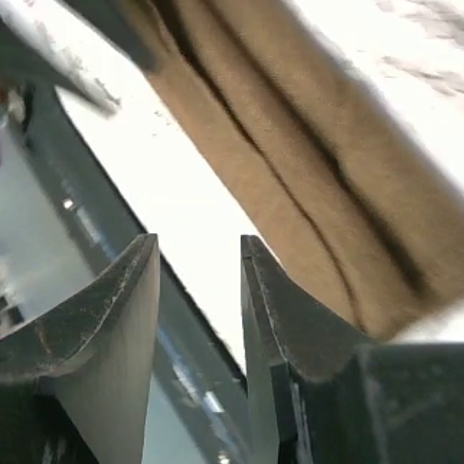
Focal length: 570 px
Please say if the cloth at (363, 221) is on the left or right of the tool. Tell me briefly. Right!
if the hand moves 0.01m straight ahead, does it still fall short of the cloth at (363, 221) yes
